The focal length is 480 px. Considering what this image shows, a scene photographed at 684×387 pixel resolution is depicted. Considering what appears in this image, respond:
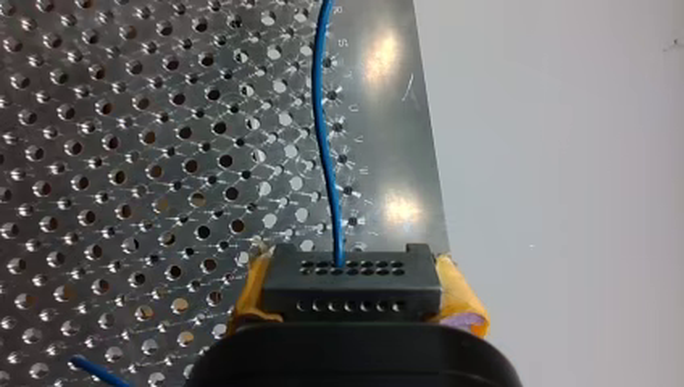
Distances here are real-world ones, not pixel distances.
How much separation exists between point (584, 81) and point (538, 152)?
62 mm

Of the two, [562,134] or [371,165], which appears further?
[562,134]

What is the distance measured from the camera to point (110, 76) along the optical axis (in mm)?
275

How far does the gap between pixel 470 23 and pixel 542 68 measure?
6.1cm

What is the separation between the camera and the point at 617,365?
1.176 ft

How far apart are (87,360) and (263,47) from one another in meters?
0.21

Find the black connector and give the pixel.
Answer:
[350, 286]

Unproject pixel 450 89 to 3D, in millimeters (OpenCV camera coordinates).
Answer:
(71, -78, 324)

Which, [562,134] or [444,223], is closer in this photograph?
[444,223]

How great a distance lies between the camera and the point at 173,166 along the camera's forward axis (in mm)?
283

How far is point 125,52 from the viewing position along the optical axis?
276 millimetres

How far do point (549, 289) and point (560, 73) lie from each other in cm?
15.2

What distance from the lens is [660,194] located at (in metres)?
0.36

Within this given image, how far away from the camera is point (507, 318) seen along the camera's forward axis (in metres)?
0.34

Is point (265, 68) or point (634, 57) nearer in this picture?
point (265, 68)

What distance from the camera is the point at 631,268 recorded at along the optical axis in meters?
0.36

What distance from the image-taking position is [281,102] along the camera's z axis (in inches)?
11.54

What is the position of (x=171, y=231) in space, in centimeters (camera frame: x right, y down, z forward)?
(-10.0, 1.4, 28.3)
